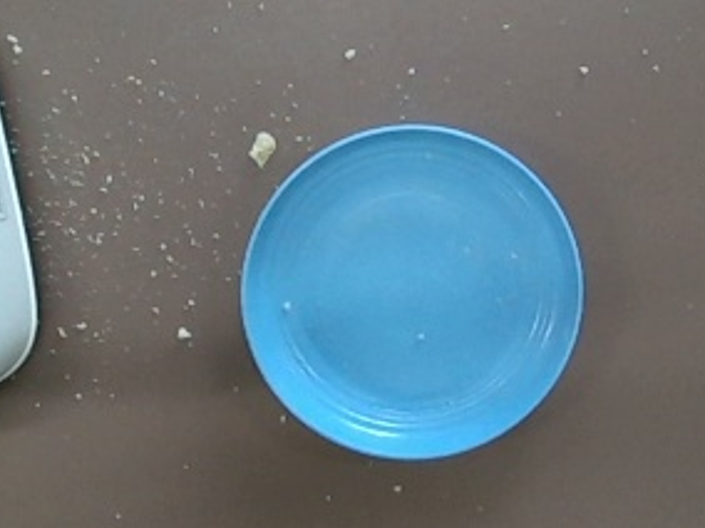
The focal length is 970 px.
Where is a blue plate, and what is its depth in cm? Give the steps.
Position in the image: (413, 264)
Edge pixels: (244, 291), (582, 291)
Size in pixels = 582 − 244 = 338 px
Physical size ≈ 19.7 cm
Depth = focal length × physical size ÷ size in pixels = 970 × 19.7 ÷ 338 = 56.5 cm
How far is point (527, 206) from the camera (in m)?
0.561
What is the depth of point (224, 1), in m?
0.556
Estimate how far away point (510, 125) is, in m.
0.569
